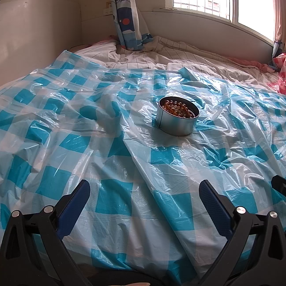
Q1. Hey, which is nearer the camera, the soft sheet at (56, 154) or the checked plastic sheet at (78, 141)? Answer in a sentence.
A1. The soft sheet is nearer the lens.

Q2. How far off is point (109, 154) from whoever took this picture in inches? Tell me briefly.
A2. 9.9 inches.

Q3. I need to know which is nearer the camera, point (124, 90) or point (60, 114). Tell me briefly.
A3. Closer: point (60, 114)

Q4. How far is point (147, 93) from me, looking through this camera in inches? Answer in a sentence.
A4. It's 16.4 inches away.

